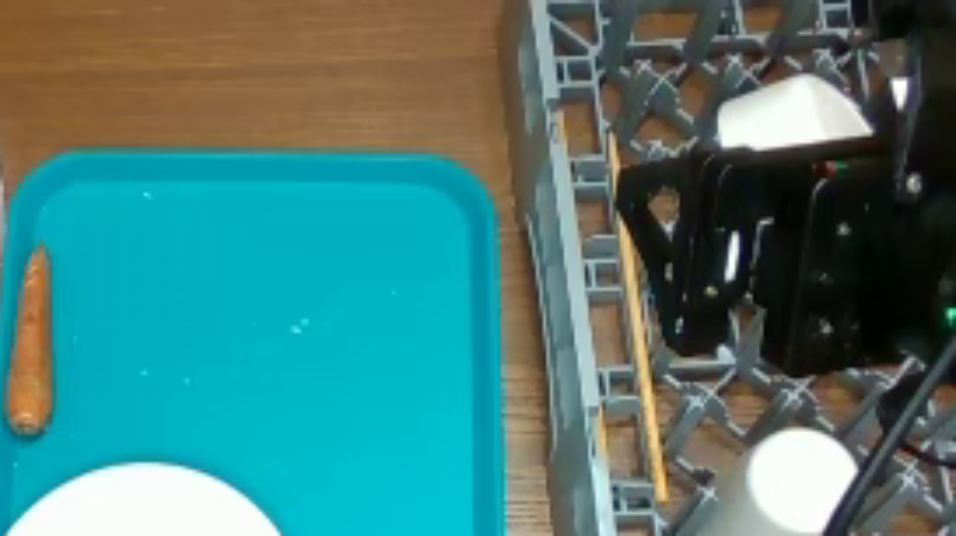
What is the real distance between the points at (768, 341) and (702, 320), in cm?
2.2
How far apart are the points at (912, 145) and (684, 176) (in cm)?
12.4
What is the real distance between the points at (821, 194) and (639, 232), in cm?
8.6
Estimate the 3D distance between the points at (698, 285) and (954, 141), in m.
0.126
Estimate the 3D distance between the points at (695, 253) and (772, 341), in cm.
3.7
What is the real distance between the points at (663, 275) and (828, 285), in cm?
6.1
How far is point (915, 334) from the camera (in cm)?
47.2
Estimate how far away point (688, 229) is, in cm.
49.3
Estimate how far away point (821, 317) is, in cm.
49.1
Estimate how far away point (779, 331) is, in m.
0.493
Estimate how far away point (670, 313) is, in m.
0.514
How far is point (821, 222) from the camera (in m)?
0.476
